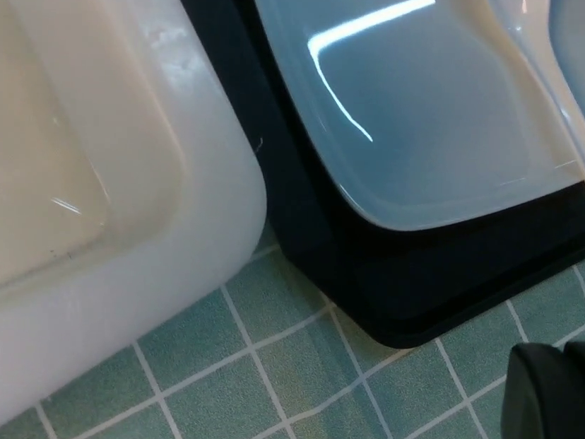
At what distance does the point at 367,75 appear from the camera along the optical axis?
0.338 m

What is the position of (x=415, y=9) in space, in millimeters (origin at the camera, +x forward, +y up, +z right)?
(351, 115, 68)

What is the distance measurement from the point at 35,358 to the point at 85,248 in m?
0.144

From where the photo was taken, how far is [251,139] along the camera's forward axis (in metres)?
0.301

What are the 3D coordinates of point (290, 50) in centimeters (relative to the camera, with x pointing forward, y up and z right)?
(31.9, 8.4, -0.1)

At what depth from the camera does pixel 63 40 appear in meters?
0.232

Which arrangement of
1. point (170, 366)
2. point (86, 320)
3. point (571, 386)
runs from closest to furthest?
point (571, 386)
point (86, 320)
point (170, 366)

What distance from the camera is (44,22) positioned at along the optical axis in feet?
0.829

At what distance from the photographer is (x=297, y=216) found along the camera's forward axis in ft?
0.995

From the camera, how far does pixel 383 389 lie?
0.328 metres

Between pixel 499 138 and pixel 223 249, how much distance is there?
0.232m

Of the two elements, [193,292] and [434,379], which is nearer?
[193,292]

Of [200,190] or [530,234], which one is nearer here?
[200,190]

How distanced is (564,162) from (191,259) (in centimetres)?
26.2

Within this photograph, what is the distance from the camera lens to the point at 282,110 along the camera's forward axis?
0.314 meters

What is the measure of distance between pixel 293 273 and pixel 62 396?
120mm

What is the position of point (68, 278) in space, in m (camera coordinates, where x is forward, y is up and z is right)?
(0.161, -0.015, -0.056)

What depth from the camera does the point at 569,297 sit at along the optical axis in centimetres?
36.4

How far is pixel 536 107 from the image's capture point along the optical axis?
0.361 metres

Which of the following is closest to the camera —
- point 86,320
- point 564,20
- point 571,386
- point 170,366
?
point 571,386

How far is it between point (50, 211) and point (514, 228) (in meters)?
0.242

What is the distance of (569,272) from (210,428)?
0.220 metres

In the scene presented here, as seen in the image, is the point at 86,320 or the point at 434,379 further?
the point at 434,379
